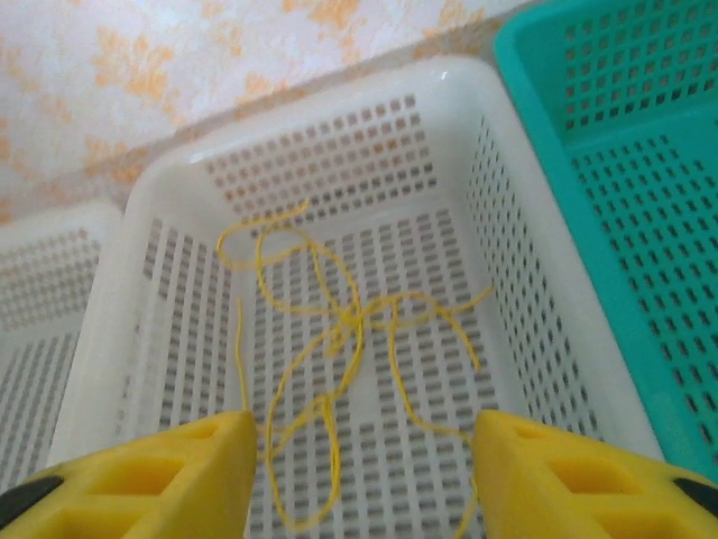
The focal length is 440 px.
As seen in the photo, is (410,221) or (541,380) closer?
(541,380)

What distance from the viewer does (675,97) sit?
1.049 feet

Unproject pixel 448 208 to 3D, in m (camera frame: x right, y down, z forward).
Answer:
(0.066, -0.045, 0.345)

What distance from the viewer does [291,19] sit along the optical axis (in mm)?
280

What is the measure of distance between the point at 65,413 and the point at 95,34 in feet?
0.757

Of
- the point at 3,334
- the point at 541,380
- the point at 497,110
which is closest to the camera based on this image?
the point at 541,380

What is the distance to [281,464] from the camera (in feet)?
0.949

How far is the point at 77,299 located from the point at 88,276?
0.121 ft

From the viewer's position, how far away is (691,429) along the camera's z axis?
15.0 cm

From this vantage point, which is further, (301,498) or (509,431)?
(301,498)

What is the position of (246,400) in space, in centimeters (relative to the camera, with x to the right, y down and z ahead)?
(-8.6, 9.8, 31.9)

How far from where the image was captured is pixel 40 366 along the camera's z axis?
40.1 cm

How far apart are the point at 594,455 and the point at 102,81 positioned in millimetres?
355

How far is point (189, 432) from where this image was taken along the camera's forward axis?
3.09 inches

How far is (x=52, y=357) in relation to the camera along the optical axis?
0.403m

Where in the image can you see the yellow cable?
(353, 320)

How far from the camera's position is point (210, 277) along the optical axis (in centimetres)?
34.0

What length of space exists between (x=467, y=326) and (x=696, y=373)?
13.1cm
